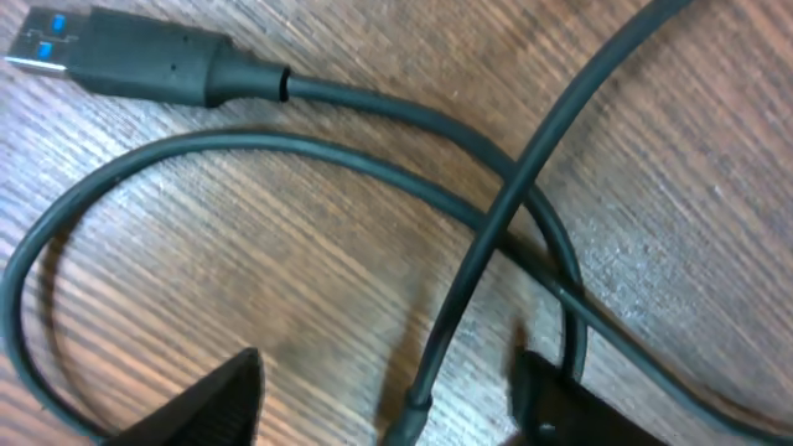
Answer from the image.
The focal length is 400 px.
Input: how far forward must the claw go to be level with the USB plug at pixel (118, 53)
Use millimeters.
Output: That'd be 8 mm.
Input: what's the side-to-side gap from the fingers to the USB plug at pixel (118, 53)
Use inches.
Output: For the USB plug at pixel (118, 53): 2.0 in left.
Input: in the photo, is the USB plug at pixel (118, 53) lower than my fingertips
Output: No.
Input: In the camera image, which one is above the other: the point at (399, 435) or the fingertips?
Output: In the camera image, the fingertips are above the point at (399, 435).
